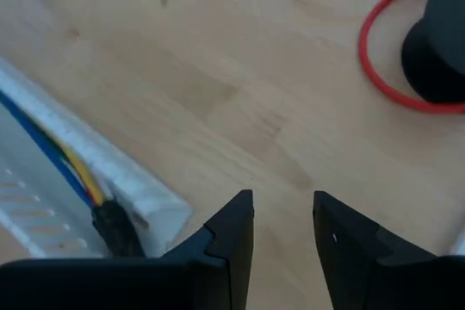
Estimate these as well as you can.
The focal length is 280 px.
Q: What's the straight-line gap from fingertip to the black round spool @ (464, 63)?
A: My estimate: 4.0 inches.
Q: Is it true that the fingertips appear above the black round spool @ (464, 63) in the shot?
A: No.
